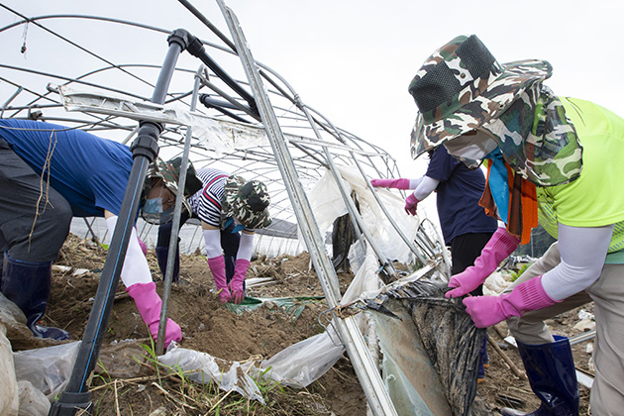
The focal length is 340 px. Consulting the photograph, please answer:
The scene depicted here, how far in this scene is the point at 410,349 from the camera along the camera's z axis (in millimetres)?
1564

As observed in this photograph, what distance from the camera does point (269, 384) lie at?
4.89 feet

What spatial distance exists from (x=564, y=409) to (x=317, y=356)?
1.35m

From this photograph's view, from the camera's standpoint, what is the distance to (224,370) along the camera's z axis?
146 cm

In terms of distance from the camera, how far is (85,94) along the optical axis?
1.22 m

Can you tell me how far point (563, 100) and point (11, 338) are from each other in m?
2.33

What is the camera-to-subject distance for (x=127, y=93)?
5325 millimetres

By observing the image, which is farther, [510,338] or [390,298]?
[510,338]

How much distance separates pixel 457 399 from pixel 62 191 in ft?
8.01

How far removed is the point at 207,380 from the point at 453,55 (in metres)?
1.52

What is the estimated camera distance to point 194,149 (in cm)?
806

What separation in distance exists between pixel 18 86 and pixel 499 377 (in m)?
6.94

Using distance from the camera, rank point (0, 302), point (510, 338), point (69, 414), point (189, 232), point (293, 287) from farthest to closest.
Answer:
point (189, 232) → point (293, 287) → point (510, 338) → point (0, 302) → point (69, 414)

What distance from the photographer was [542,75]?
1.02 metres

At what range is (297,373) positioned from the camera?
1619 millimetres

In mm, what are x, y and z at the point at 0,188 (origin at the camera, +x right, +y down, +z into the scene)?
(-1582, -96, 1760)

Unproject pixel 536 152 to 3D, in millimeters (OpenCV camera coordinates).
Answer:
(730, -181, 1068)

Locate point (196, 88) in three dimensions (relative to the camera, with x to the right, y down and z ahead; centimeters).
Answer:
(-81, -84, 241)

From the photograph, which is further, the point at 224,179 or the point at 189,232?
the point at 189,232

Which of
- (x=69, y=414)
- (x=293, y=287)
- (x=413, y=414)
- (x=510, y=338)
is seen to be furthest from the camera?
(x=293, y=287)

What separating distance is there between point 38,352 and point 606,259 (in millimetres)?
2265

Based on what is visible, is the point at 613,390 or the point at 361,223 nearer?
the point at 613,390

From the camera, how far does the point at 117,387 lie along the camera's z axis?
1242 millimetres
